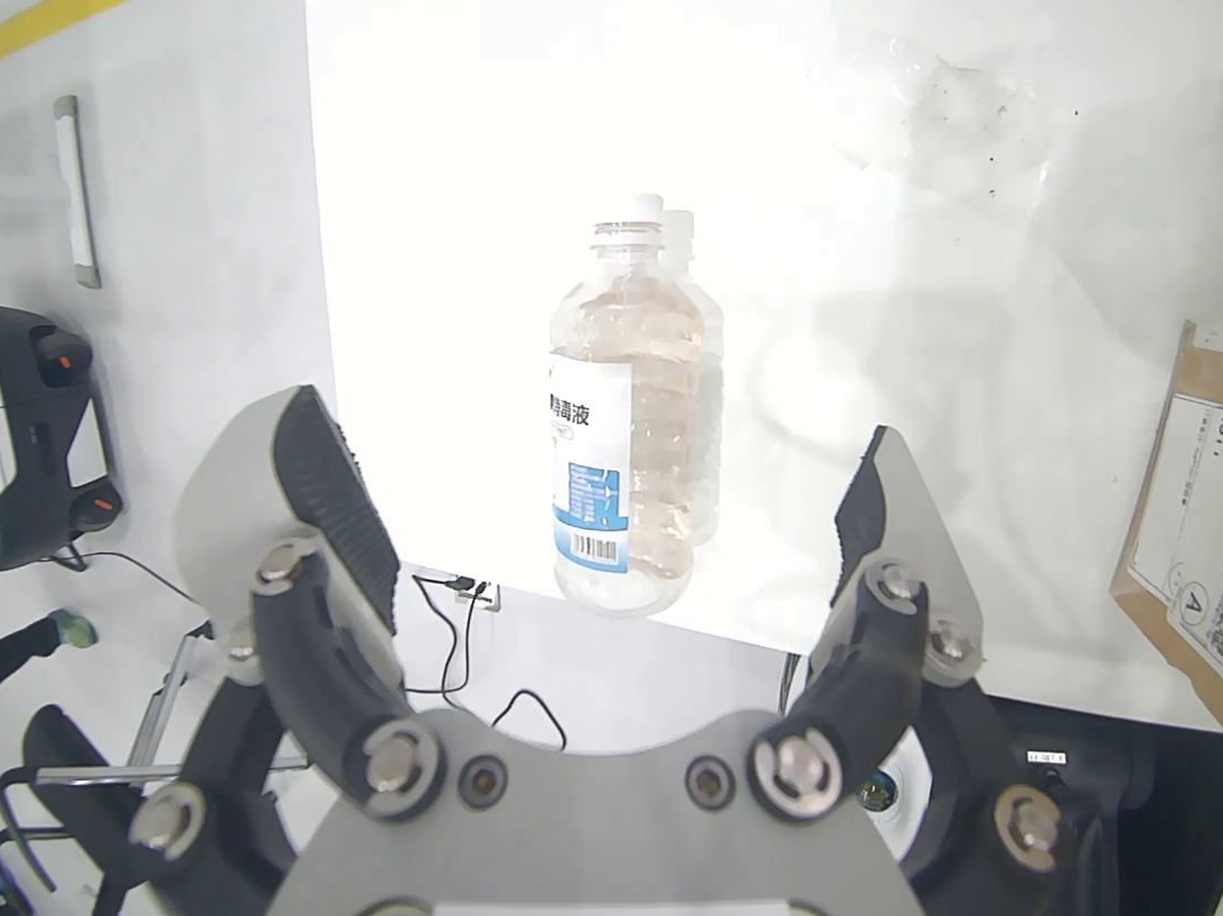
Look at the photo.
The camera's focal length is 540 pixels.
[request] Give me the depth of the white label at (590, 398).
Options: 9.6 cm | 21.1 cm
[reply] 21.1 cm
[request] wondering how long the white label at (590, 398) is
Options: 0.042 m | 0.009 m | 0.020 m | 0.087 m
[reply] 0.087 m
